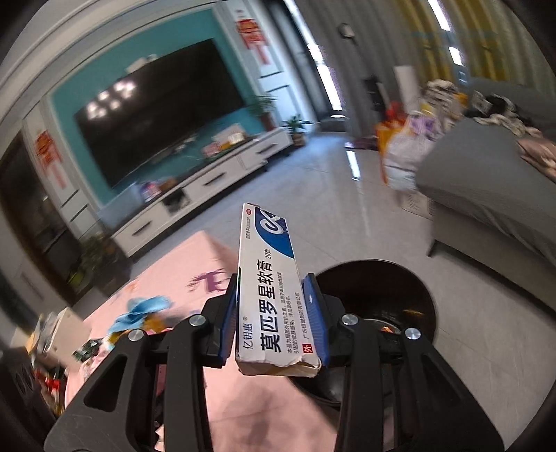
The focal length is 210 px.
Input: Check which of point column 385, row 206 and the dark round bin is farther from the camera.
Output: Point column 385, row 206
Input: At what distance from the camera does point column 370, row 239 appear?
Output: Around 0.920 meters
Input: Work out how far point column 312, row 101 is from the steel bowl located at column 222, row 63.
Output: I can't spot any steel bowl.
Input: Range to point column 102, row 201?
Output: Around 1.690 meters
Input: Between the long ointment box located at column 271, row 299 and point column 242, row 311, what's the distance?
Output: Around 0.018 meters
